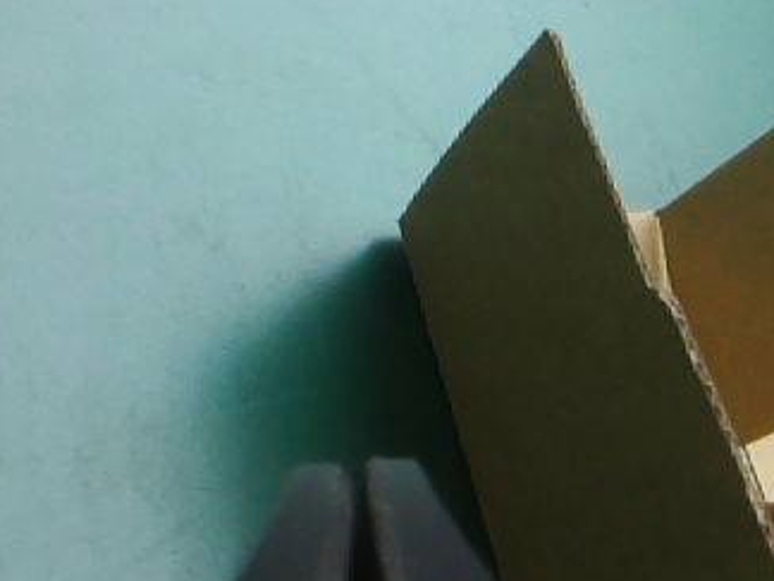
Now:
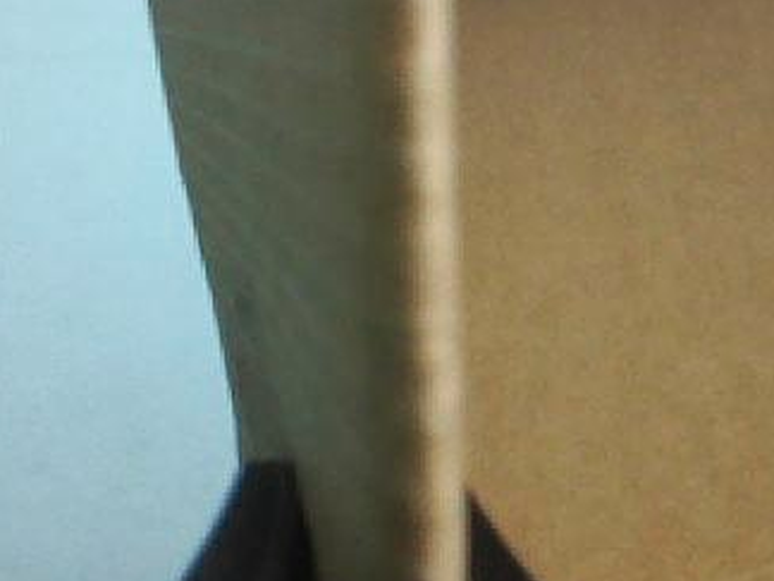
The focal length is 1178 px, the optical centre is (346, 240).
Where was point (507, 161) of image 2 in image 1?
out of view
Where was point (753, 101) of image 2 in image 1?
out of view
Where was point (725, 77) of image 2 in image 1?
out of view
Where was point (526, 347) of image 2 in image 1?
out of view
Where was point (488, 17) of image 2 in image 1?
out of view
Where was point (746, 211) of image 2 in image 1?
out of view
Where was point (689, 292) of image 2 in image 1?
out of view
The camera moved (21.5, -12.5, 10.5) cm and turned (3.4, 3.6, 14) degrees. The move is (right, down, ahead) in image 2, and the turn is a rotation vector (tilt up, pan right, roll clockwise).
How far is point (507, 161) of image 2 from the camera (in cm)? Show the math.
In image 1: out of view, so can't triangulate
Depth by eye ≈ 17.5 cm
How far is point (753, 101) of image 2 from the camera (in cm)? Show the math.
In image 1: out of view, so can't triangulate
Depth by eye ≈ 18.2 cm
